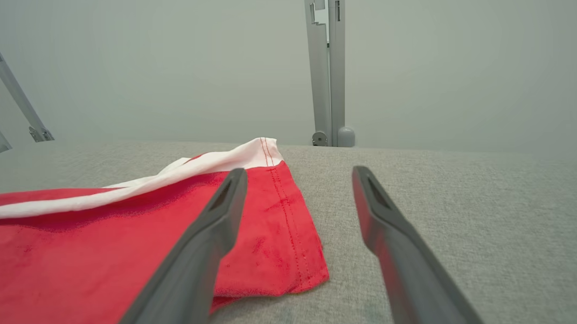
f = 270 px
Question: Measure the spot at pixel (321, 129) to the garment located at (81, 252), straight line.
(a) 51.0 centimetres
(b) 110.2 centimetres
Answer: (a) 51.0 centimetres

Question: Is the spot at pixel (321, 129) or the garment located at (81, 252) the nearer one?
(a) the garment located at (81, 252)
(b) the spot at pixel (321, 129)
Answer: (a) the garment located at (81, 252)

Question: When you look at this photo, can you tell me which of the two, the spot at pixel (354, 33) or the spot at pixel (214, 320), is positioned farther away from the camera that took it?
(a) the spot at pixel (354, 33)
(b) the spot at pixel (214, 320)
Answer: (a) the spot at pixel (354, 33)

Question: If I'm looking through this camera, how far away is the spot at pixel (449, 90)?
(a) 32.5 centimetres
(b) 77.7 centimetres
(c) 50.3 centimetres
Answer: (c) 50.3 centimetres

